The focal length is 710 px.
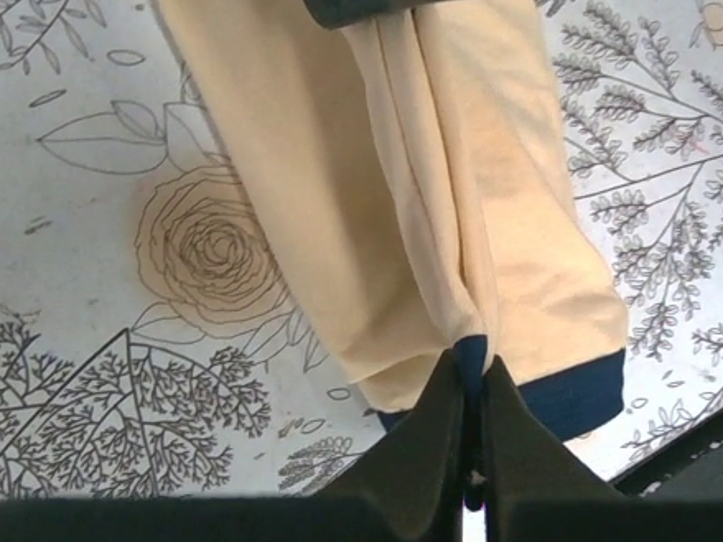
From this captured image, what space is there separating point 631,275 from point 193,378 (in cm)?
12.4

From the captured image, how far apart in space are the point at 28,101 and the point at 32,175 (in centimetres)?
1.6

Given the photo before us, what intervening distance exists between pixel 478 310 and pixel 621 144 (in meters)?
0.096

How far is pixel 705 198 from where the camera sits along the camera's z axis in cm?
20.6

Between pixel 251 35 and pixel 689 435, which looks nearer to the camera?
pixel 251 35

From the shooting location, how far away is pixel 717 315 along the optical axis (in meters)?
0.208

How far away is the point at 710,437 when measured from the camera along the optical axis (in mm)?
208

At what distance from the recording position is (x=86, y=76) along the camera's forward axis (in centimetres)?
17.1

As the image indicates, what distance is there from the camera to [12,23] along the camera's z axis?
168 millimetres

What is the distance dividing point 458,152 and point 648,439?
119 mm

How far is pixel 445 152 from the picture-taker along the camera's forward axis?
13.9 centimetres

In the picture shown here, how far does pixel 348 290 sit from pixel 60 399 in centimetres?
6.8

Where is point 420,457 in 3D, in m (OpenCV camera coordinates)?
(0.008, 0.024, 0.092)

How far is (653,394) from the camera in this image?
0.667ft

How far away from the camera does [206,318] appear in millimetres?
177

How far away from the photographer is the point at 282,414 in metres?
0.181

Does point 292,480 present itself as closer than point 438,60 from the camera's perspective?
No

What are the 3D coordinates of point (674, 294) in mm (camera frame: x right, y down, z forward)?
(96, 7, 204)

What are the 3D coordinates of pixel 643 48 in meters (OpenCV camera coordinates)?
(0.083, -0.066, 0.200)

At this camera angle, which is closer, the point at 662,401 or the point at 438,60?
the point at 438,60

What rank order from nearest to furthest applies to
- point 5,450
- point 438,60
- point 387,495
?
point 387,495, point 438,60, point 5,450

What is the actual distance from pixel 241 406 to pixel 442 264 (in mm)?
72

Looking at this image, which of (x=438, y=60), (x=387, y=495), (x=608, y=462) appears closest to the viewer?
(x=387, y=495)
